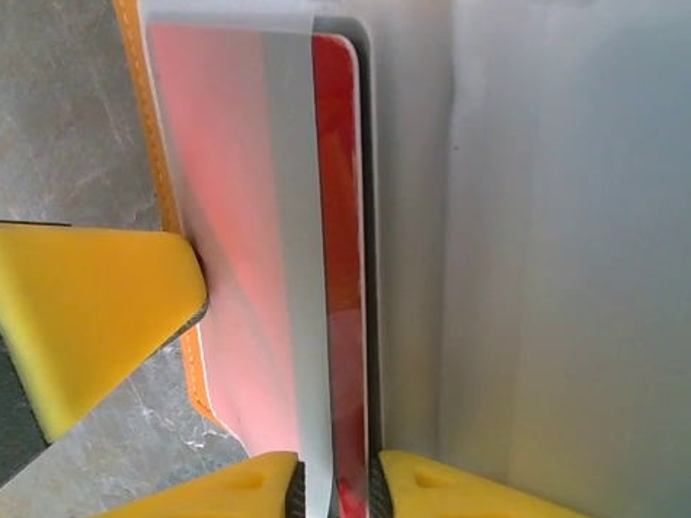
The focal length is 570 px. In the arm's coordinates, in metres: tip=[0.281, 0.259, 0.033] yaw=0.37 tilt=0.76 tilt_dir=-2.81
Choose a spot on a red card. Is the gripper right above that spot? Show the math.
Red card: pixel (342, 283)
Spot straight below the gripper: (345, 471)
Offset right in the picture ≈ -0.001 m
Offset up in the picture ≈ 0.035 m
Picture right, in the arm's axes = (cos(yaw), sin(yaw)) = (cos(0.37), sin(0.37)) = (0.932, 0.362)
Picture up, in the arm's axes = (-sin(yaw), cos(yaw)) = (-0.362, 0.932)
Move = offset right · picture right + offset up · picture up = -0.001 · (0.932, 0.362) + 0.035 · (-0.362, 0.932) = (-0.014, 0.032) m
Goal = tip + move = (0.281, 0.259) + (-0.014, 0.032) = (0.267, 0.291) m
Length of the move = √((-0.014)² + 0.032²) = 0.035 m
Lined up (within 0.02 m)? 0.035 ≥ 0.02, so no
